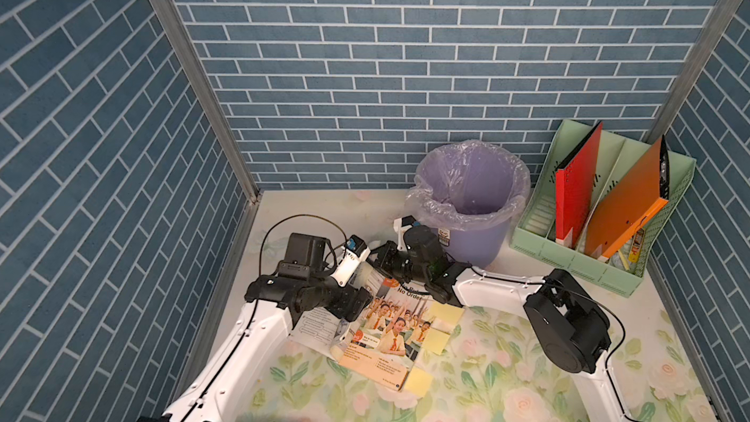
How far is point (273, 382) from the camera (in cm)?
86.1
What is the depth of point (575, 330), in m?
0.565
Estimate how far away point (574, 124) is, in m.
1.029
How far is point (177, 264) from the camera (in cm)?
89.5
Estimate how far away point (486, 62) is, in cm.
94.7
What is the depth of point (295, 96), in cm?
101.3
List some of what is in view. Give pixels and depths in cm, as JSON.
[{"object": "English textbook", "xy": [382, 343], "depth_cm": 90.1}, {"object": "clear plastic bin liner", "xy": [462, 185], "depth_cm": 102.3}, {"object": "green file organizer rack", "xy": [596, 205], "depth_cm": 114.7}, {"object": "purple trash bin", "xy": [467, 191], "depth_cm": 104.1}, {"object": "orange folder", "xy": [635, 198], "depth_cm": 80.4}, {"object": "red folder", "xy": [576, 182], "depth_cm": 88.8}]
